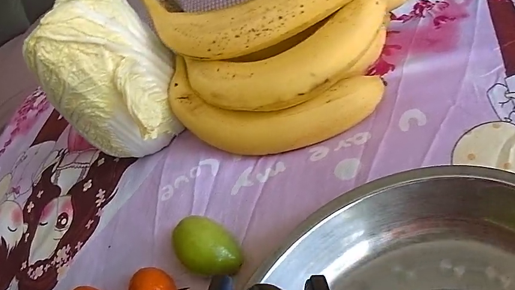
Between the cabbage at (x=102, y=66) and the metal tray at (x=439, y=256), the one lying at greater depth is the cabbage.
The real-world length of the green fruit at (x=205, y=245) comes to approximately 51mm.
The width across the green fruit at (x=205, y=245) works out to 37mm.
